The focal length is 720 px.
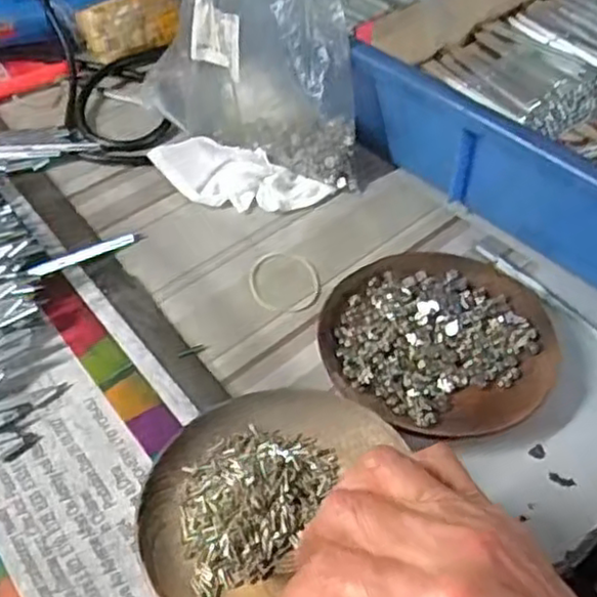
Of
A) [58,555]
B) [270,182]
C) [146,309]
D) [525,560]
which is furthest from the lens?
[270,182]

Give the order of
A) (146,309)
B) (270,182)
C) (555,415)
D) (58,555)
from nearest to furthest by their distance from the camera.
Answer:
(58,555), (555,415), (146,309), (270,182)

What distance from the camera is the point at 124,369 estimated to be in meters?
0.363

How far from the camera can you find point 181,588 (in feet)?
0.900

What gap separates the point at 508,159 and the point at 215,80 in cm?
20.2

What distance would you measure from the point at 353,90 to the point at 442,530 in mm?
314

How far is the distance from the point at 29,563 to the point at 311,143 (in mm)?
290

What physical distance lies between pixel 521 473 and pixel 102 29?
433 mm

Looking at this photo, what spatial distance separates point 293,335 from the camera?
375mm

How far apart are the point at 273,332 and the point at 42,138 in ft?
0.730

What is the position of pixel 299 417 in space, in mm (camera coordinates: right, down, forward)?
(0, 54, 329)

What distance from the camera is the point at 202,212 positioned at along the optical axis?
0.447 m

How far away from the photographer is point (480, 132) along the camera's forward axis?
393 mm

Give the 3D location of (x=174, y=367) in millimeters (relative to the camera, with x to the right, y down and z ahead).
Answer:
(-63, 35, 364)

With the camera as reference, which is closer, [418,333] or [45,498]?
[45,498]

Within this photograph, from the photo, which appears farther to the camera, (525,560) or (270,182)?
(270,182)

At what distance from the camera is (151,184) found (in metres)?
0.468

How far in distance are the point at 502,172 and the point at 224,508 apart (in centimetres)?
23.8

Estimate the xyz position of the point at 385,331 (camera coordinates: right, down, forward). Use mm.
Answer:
(44, 16, 361)

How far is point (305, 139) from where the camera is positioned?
1.512 feet

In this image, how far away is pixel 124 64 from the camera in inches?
21.74

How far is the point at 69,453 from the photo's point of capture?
33.0 centimetres

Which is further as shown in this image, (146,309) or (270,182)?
(270,182)
